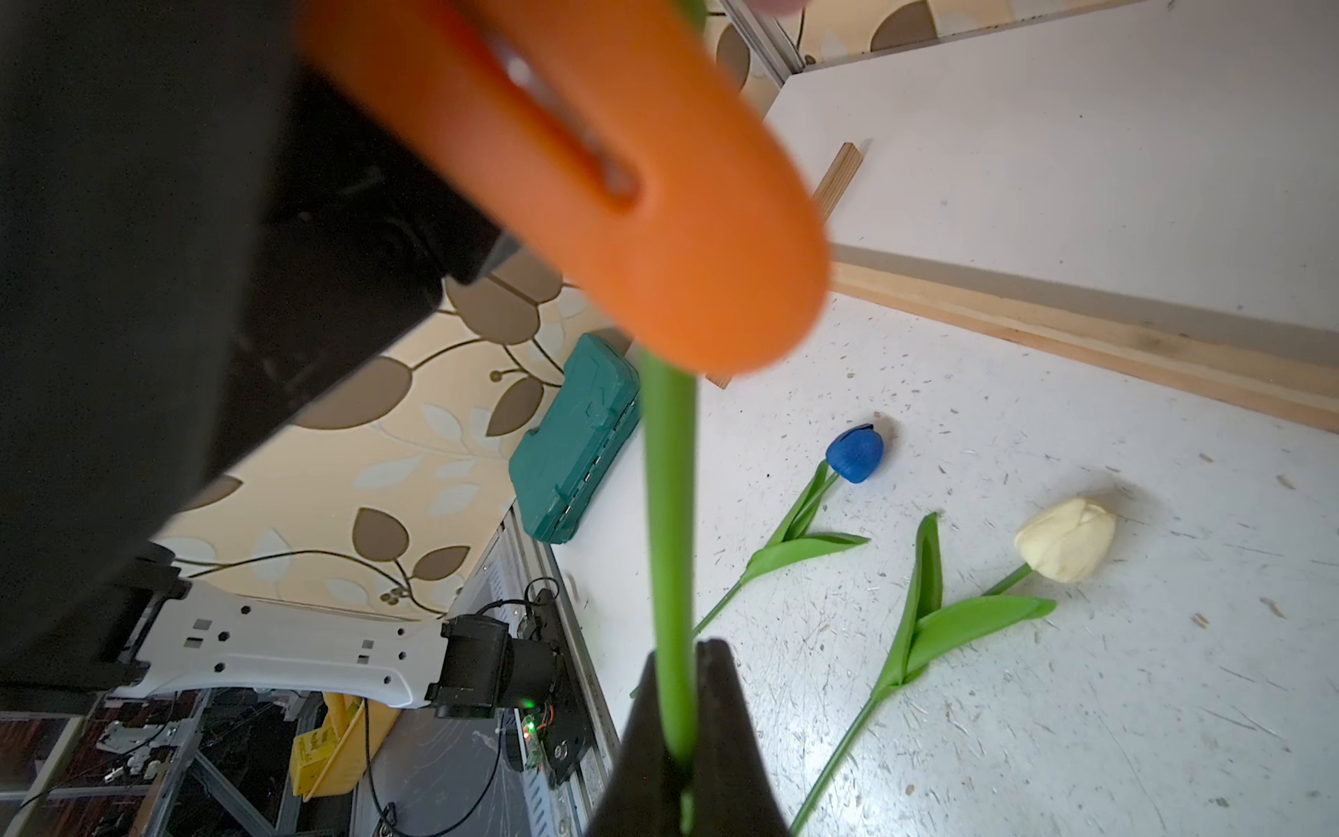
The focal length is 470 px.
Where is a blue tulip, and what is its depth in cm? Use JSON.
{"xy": [858, 448], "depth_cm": 33.5}
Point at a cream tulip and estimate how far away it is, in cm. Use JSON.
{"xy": [1062, 542], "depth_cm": 23.4}
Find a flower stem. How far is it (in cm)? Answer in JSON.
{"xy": [1020, 573], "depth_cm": 25.5}
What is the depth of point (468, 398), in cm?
69.2
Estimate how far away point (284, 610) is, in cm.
37.6
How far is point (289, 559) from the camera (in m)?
0.673
